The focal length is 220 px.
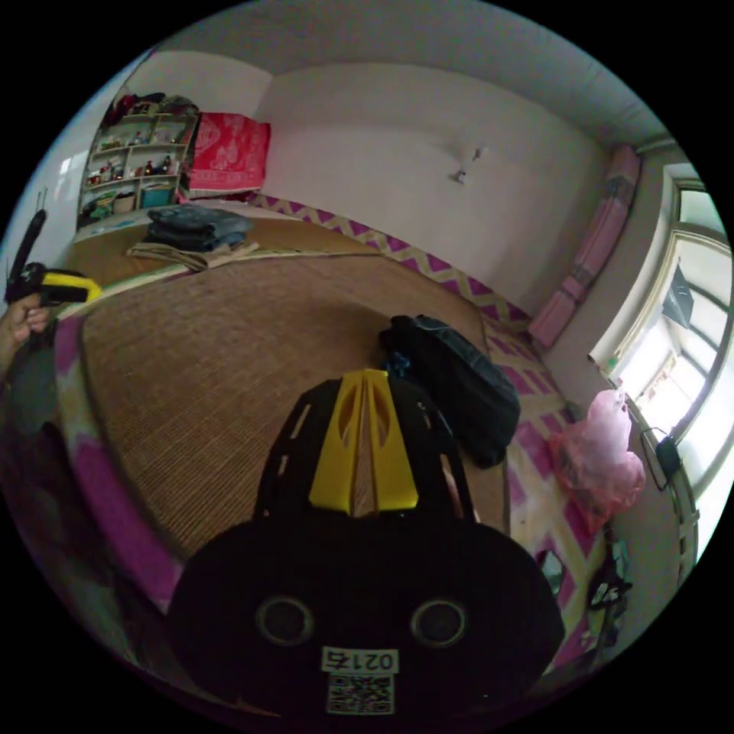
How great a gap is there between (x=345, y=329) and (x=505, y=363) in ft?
2.914

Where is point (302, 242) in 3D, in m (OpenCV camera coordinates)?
(-0.411, -0.819, 1.182)

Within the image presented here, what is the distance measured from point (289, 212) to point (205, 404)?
273.9 cm

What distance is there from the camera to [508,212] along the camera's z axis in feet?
4.450

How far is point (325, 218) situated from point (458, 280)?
154.9 centimetres

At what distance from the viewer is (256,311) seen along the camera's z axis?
0.515m

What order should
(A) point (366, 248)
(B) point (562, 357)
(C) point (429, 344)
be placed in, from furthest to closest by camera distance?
(A) point (366, 248) → (B) point (562, 357) → (C) point (429, 344)

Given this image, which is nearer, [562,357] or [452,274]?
[562,357]

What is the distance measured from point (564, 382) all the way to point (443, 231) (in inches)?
63.46

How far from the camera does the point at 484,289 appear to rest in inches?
70.03

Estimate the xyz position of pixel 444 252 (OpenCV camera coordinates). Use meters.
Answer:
(0.709, -1.126, 1.771)

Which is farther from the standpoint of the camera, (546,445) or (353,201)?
(353,201)

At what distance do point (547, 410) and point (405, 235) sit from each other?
6.115 feet

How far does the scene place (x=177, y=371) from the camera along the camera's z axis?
0.296m

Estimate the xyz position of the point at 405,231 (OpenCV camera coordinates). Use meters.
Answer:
(0.355, -1.356, 1.799)

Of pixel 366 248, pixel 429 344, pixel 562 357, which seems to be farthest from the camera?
pixel 366 248

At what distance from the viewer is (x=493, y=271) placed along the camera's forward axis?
167.8 centimetres

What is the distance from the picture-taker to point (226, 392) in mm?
318

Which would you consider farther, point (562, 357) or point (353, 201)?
point (353, 201)

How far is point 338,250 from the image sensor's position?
4.335 feet

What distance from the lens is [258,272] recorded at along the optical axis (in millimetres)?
686

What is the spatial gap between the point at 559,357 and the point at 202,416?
6.512ft

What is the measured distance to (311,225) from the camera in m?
1.834
